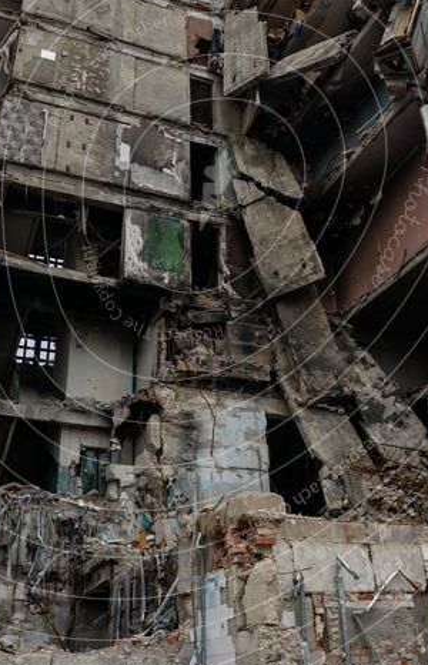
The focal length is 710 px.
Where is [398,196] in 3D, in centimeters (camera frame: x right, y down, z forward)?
(517, -383, 1945)

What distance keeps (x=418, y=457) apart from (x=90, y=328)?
9329mm

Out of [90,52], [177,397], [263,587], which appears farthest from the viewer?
[90,52]

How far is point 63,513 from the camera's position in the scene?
47.6 ft

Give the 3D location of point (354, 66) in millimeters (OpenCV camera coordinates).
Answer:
(4024, -7603, 19373)

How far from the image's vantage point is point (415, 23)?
1655cm

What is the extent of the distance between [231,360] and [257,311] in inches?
69.8

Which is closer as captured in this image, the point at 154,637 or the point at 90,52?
the point at 154,637

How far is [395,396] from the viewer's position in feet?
59.2

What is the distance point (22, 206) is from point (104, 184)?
238 centimetres

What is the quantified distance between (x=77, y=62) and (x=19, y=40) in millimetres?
1839

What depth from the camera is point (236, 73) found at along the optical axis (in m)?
21.9

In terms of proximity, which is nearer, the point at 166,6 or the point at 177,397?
the point at 177,397

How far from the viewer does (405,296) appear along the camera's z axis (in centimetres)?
1931

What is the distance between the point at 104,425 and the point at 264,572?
1038 centimetres

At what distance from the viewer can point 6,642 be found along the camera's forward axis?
12.2 metres

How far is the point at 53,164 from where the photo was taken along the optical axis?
62.9ft

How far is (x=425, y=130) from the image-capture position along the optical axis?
16.8 m

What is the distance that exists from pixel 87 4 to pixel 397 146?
11.4 m

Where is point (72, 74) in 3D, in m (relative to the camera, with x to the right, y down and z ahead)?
(-4.36, -7.87, 20.75)

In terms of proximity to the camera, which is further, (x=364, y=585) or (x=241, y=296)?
(x=241, y=296)

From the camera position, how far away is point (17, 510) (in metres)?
14.2

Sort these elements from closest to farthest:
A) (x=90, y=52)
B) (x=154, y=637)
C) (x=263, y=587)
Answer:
(x=263, y=587)
(x=154, y=637)
(x=90, y=52)
